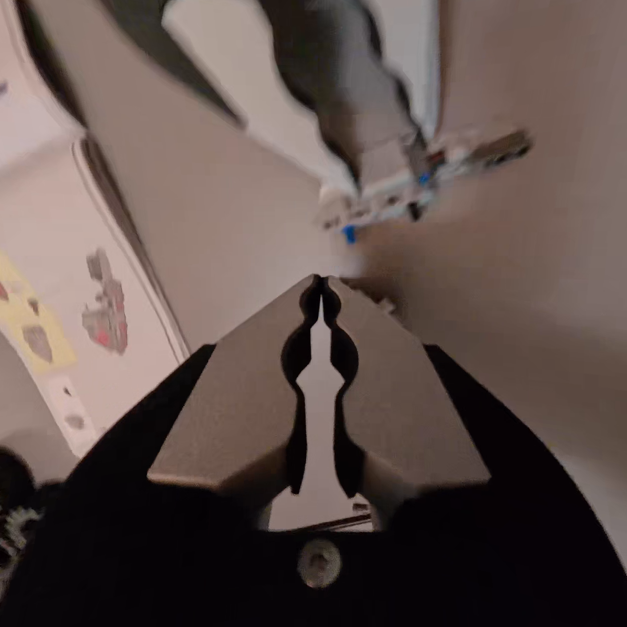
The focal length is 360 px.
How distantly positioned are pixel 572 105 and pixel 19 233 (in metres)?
0.298

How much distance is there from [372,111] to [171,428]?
166 millimetres

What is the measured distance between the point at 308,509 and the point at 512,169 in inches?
9.39

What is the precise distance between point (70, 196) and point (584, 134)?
0.262 metres

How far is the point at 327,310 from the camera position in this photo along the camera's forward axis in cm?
12.7

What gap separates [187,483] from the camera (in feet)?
0.211

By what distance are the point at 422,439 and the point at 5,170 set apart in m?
0.272

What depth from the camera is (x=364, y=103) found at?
0.173 meters

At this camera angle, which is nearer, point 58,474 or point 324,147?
point 324,147

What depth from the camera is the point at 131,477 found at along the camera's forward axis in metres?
0.065

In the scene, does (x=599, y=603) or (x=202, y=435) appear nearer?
(x=599, y=603)

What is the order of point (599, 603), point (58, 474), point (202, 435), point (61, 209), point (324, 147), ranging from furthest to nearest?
point (58, 474) > point (61, 209) > point (324, 147) > point (202, 435) > point (599, 603)

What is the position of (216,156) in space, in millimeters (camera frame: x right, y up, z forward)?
(-51, 84, 195)

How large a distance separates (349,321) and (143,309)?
0.168 meters

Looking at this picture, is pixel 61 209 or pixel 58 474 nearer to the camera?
pixel 61 209

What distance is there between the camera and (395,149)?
0.165m

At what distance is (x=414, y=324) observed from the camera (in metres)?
0.196

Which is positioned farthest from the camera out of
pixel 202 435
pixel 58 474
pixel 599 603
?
pixel 58 474

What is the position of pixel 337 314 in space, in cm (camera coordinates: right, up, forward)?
(0.8, -0.1, 11.8)

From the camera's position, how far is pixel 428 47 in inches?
5.02

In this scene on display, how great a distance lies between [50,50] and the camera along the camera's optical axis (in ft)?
0.646

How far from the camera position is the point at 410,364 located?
9.0cm

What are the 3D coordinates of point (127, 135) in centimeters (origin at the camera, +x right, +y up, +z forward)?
(-10.2, 9.8, 20.1)
